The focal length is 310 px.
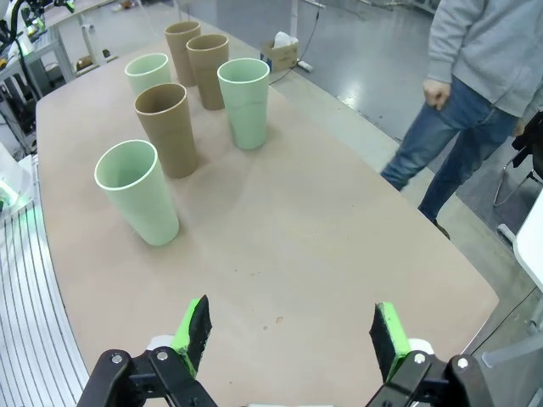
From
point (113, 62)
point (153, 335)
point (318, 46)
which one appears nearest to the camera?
point (153, 335)

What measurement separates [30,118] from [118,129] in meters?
2.269

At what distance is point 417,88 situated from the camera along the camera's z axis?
234.9cm

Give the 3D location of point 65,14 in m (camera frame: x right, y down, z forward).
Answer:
(-1.434, -1.386, 1.462)

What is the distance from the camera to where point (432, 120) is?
0.876m

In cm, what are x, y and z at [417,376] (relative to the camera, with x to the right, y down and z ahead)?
(4.5, 5.0, 7.6)

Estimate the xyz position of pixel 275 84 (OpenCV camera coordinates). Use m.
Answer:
(0.042, -1.044, 2.344)

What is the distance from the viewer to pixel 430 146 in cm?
94.7

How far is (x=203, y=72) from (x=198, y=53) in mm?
49

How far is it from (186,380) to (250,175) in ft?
1.618

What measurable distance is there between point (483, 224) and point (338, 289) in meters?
1.619

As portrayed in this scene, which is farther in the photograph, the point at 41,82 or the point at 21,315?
the point at 41,82

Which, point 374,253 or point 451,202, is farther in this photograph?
point 451,202

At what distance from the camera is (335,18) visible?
10.810 ft

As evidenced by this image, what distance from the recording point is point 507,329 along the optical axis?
117.4 centimetres

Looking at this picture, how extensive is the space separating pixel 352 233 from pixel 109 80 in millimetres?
832

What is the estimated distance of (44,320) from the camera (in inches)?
20.64

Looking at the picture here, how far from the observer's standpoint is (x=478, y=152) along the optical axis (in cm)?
92.8

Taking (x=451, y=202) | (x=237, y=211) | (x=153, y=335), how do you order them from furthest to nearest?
(x=451, y=202) > (x=237, y=211) > (x=153, y=335)

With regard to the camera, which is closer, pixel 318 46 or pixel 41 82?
pixel 41 82

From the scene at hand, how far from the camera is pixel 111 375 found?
74 millimetres

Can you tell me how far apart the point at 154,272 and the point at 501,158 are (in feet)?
8.166

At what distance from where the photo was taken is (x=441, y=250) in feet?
1.515
